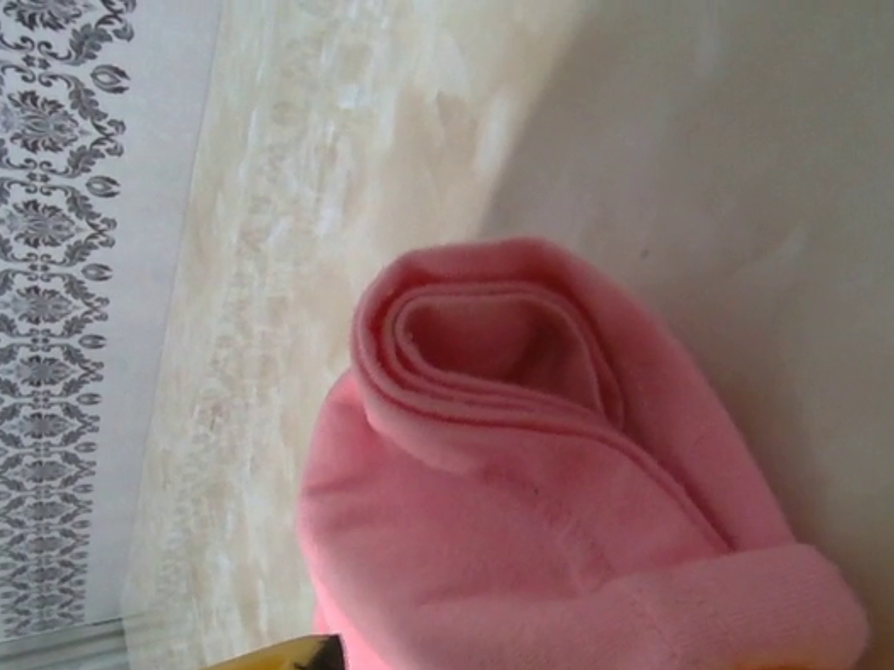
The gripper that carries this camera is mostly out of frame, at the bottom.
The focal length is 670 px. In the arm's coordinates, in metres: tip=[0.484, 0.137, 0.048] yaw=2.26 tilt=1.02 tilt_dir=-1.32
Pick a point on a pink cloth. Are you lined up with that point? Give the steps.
Pink cloth: at (548, 539)
Where the gripper would land if lowered vertically: (497, 668)
Error right in the image ≈ 0.002 m
Error up in the image ≈ 0.018 m
Image right, in the arm's axes = (cos(yaw), sin(yaw)) = (cos(2.26), sin(2.26)) = (-0.636, 0.772)
Image up, in the arm's axes = (-sin(yaw), cos(yaw)) = (-0.772, -0.636)
Move = error right × image right + error up × image up = 0.002 × (-0.636, 0.772) + 0.018 × (-0.772, -0.636) = (-0.015, -0.010) m
Goal = tip + move = (0.484, 0.137) + (-0.015, -0.010) = (0.469, 0.127) m
Distance to move = √((-0.015)² + (-0.010)²) = 0.018 m
Lined up (within 0.02 m)? 0.018 < 0.02, so yes
